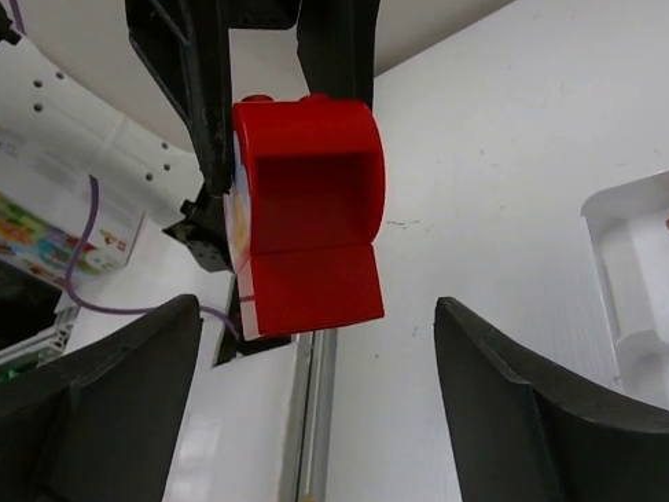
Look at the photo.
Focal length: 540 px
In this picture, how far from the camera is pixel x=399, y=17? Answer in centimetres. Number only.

67.2

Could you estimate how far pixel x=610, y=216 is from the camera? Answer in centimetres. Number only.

38.8

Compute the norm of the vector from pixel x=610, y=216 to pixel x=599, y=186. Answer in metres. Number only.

0.044

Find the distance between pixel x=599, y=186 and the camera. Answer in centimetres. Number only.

42.3

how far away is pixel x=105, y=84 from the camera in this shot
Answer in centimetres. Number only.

76.5

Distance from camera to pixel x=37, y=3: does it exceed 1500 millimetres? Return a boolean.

False

